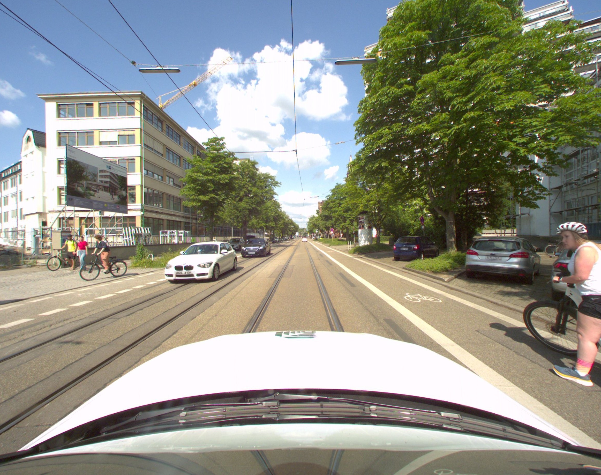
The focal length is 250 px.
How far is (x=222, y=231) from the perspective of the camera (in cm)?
6816

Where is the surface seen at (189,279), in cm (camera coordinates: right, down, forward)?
(-402, 149, 898)

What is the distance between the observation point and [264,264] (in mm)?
14191

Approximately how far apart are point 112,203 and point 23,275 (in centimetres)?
780

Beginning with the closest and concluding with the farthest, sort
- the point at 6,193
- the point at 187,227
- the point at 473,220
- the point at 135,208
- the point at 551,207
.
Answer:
1. the point at 473,220
2. the point at 551,207
3. the point at 135,208
4. the point at 187,227
5. the point at 6,193

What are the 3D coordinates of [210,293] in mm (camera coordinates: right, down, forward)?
(-2472, 1511, 6778)

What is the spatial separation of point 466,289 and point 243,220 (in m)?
32.7

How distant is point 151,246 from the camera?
21.0m

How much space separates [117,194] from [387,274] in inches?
749

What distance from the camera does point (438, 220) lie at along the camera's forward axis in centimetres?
2080

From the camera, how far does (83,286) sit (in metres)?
8.82

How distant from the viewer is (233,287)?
754 cm

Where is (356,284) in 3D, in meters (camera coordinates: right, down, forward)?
(1.76, 1.47, 8.06)

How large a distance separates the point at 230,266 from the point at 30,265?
12.5 m

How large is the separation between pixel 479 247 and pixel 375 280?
393 centimetres

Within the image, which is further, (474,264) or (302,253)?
(302,253)

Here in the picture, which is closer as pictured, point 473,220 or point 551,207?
point 473,220

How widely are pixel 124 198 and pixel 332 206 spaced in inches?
1225

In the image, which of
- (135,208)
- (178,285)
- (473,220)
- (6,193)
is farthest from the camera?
(6,193)

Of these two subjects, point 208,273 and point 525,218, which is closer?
point 208,273

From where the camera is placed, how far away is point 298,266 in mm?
12734

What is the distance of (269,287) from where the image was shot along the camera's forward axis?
24.9 feet

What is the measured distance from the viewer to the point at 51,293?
7654mm
